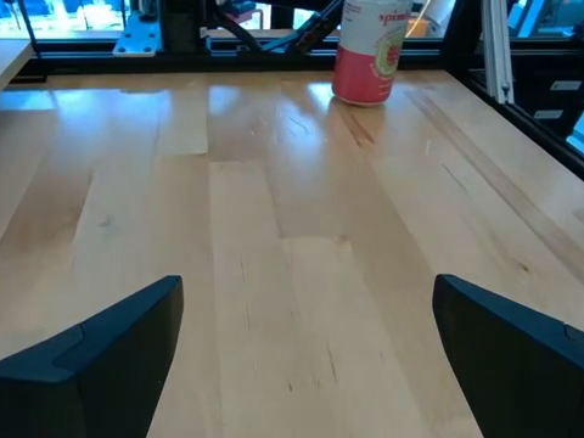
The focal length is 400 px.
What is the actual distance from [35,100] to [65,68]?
0.073m

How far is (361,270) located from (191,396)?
0.422ft

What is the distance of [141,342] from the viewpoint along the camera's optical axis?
7.8cm

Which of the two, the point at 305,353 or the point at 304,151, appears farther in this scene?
the point at 304,151

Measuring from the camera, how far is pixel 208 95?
1.424 feet

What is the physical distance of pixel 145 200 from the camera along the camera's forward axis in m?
0.290

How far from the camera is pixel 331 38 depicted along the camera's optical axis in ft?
1.735

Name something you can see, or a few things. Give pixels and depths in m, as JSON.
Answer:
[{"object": "pink-and-white can", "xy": [370, 55], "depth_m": 0.396}]

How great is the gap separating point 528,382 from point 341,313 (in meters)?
0.160

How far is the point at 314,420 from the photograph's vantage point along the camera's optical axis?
18.3 centimetres

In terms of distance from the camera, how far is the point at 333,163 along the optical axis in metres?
0.351

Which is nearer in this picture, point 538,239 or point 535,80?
point 538,239

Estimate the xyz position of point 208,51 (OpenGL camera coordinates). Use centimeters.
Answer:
(-10.3, 20.6, -48.0)

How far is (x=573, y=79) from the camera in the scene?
590 millimetres

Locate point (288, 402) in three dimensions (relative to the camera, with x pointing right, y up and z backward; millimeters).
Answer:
(-2, -88, -188)

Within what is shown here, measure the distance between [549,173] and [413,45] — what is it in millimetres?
275

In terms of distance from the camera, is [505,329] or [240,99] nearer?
[505,329]

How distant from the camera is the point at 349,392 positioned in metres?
0.195
